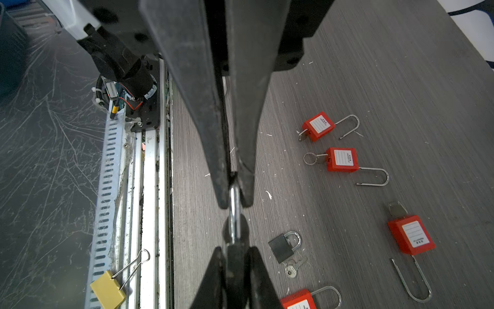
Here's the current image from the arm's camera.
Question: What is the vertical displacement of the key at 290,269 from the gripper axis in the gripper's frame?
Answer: 7.3 in down.

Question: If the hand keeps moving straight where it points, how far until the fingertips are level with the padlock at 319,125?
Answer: Approximately 10.2 in.

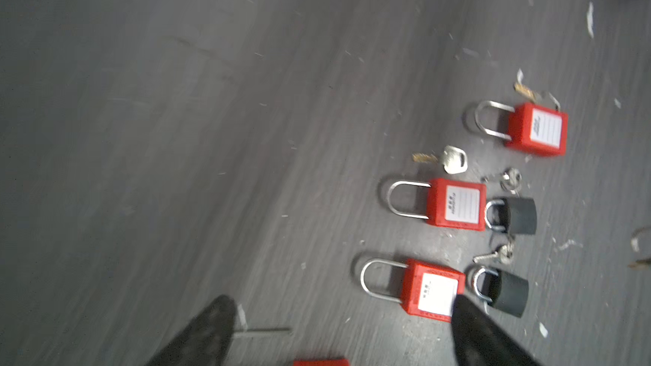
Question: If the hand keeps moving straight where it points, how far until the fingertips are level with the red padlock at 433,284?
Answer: Approximately 3.2 in.

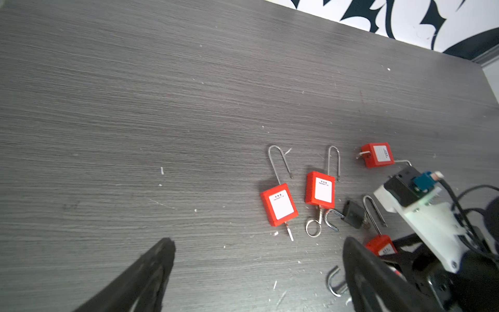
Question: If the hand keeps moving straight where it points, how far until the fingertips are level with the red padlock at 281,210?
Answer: Approximately 4.6 in.

